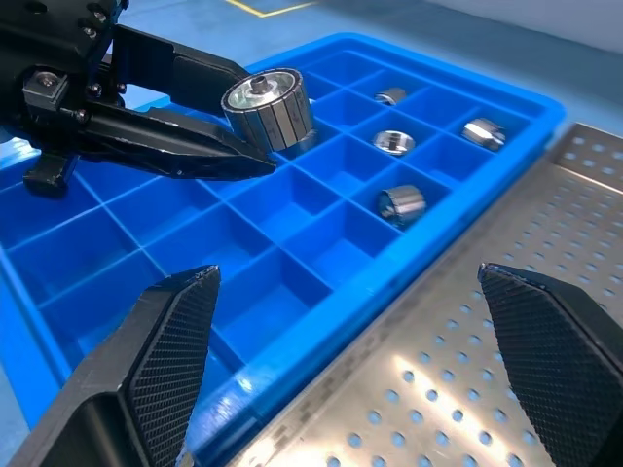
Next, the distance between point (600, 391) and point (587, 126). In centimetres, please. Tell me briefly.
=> Looks like 33.1 cm.
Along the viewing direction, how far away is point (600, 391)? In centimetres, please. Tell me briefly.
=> About 6.1 cm from the camera.
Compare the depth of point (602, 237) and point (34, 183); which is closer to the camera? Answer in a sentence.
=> Point (34, 183) is closer to the camera.
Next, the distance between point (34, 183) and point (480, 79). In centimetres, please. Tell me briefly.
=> Somewhere around 34.2 cm.
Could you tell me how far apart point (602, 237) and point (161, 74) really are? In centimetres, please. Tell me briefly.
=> Looks like 32.4 cm.
